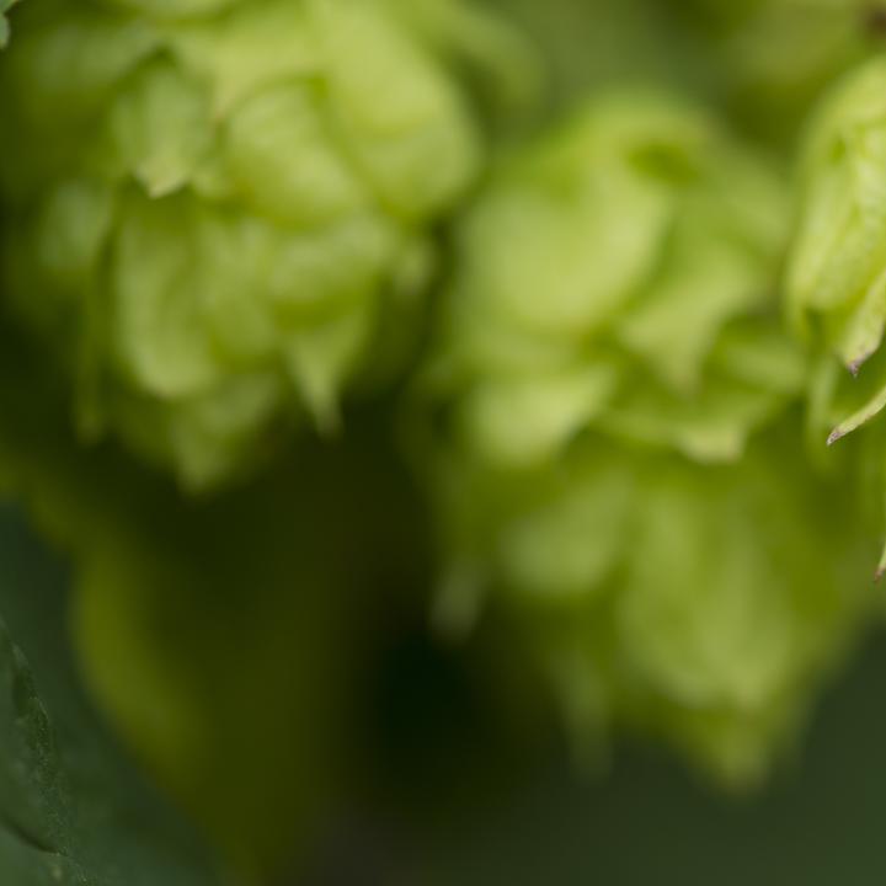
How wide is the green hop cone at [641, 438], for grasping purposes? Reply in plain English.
The width of the green hop cone at [641, 438] is 20mm.
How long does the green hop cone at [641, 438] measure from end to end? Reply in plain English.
Based on the photo, the length of the green hop cone at [641, 438] is estimated at 38mm.
